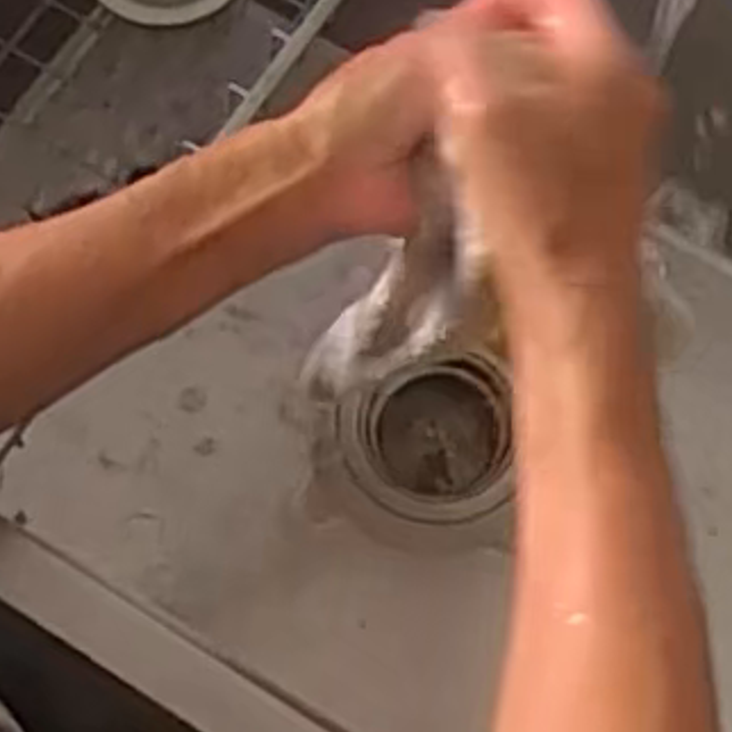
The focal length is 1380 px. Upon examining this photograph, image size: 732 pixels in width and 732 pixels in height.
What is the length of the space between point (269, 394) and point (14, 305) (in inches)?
11.65

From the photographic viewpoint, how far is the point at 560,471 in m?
0.375

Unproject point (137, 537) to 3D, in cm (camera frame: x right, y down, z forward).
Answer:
(-11.9, 8.8, 73.0)

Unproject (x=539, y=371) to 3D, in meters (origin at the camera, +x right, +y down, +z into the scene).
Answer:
(0.049, 0.001, 0.388)

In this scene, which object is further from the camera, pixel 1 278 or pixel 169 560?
pixel 169 560

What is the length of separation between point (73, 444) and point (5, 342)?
0.287 meters

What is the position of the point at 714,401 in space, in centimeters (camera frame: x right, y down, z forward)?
(18.7, 1.9, 74.2)

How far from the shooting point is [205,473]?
74.1 centimetres

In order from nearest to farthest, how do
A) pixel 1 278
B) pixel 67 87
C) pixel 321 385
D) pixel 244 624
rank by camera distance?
pixel 1 278 → pixel 321 385 → pixel 244 624 → pixel 67 87

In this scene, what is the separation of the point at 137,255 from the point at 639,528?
0.666 ft

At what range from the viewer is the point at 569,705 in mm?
350

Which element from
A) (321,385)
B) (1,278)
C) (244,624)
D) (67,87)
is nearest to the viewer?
(1,278)

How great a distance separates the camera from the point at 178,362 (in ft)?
2.476

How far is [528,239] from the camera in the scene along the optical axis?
400 mm

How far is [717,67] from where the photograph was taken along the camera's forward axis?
63.4 centimetres

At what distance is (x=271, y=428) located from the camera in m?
0.745

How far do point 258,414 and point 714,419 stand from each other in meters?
0.245

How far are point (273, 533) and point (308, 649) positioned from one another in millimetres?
62

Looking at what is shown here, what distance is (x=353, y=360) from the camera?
1.966 feet

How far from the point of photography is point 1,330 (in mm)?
461

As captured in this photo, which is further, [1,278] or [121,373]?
[121,373]

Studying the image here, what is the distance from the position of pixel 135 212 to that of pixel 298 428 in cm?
28.6
